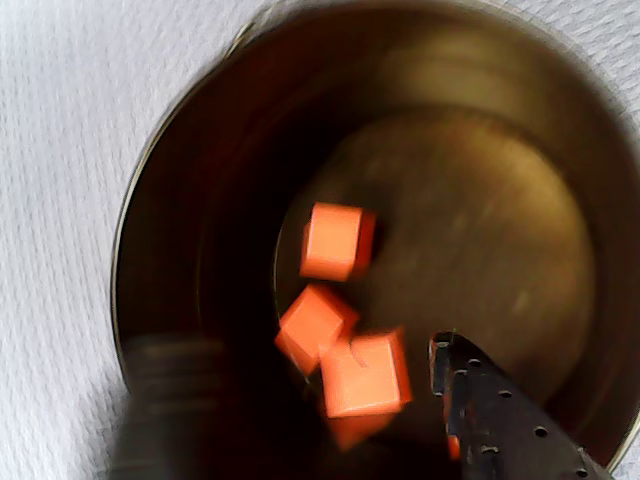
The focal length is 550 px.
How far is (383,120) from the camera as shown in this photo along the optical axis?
25.9 centimetres

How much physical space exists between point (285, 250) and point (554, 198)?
132mm

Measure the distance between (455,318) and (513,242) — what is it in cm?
4.3

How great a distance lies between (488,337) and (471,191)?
6.6cm

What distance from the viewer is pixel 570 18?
0.239 m

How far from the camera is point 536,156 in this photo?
0.766 feet

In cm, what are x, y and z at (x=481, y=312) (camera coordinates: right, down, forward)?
(5.4, 3.4, 23.8)

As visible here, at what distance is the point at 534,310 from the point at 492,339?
23 mm

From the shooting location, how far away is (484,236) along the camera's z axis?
241 millimetres

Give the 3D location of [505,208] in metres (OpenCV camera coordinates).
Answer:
(0.065, -0.013, 0.239)

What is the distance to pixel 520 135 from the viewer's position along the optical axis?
0.234 meters

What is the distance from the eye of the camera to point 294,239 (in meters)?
0.272

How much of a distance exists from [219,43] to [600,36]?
0.714 ft

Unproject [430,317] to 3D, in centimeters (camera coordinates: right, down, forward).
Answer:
(3.2, 3.6, 24.6)

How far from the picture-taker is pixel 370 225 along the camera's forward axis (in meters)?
0.254

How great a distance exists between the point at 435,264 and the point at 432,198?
3.0 centimetres

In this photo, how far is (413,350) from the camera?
24.6 cm

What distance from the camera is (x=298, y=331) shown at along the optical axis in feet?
0.816
